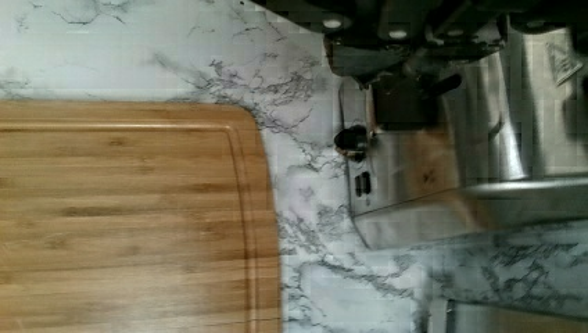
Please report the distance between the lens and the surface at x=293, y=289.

It's about 34.4 centimetres away.

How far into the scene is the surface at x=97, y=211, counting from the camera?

I'd estimate 30.8 centimetres.

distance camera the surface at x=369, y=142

That's 30.4 centimetres.

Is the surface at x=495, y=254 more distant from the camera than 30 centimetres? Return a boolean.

True

